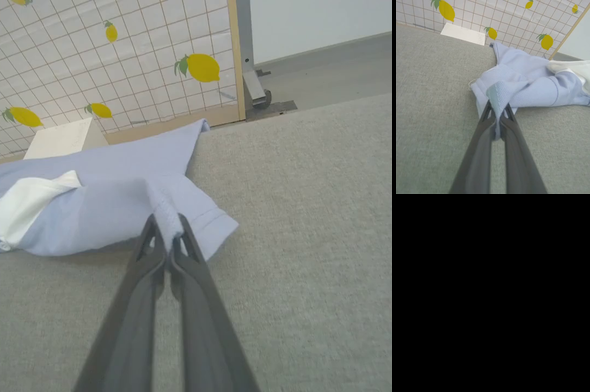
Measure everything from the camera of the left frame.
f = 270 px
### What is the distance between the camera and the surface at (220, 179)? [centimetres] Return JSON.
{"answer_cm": 27.0}

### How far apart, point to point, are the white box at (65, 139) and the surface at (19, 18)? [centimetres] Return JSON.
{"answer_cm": 30.7}

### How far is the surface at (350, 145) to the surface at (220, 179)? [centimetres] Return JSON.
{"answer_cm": 12.2}

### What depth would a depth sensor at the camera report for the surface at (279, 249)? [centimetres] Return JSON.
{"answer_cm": 21.4}

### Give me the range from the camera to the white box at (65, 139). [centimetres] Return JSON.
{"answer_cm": 73.1}

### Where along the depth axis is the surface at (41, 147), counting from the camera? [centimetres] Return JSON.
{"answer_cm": 73.5}

